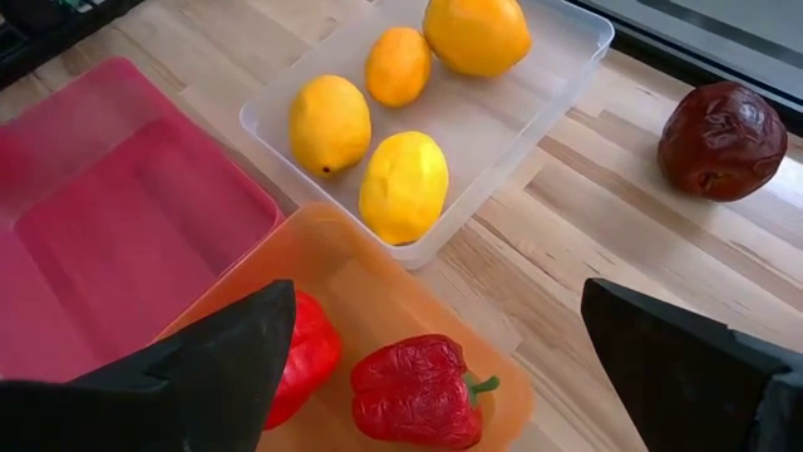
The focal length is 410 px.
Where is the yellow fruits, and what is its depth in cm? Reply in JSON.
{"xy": [404, 186], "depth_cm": 27.8}
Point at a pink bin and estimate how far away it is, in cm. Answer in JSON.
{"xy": [113, 215], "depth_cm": 36.6}
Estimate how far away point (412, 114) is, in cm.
37.9
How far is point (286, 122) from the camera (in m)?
0.35
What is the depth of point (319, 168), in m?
0.32
